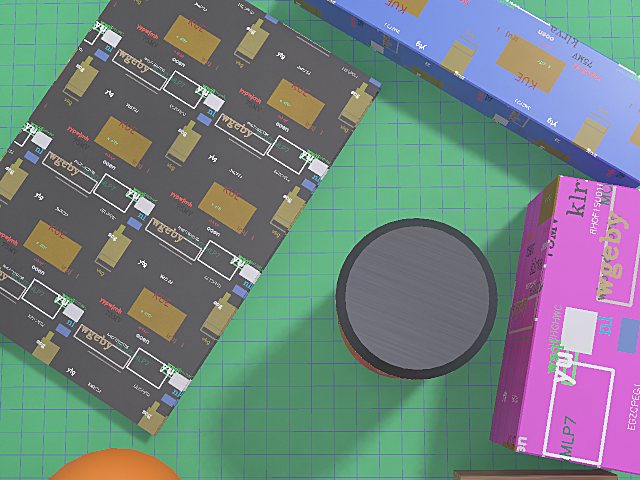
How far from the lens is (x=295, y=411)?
52.0 centimetres

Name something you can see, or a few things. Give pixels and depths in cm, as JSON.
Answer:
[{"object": "can", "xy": [415, 299], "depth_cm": 40.4}]

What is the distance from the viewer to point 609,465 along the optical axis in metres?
0.435

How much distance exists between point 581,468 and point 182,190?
25.1 centimetres

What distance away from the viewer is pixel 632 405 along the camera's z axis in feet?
1.438

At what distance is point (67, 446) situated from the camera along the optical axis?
0.521 meters

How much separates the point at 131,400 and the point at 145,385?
0.010 metres

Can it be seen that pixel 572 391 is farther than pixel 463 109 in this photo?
No

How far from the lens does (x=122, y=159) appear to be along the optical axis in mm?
530

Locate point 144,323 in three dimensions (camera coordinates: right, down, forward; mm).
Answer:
(-91, 43, 519)

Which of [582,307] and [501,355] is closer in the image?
[582,307]

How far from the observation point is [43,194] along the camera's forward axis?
529 mm

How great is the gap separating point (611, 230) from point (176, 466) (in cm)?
24.8

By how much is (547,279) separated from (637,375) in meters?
0.057

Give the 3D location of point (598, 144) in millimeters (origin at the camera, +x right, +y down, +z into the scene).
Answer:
(138, -47, 499)

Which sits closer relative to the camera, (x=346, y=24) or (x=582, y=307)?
(x=582, y=307)

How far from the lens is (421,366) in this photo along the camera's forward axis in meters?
0.401

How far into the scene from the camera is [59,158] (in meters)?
0.531
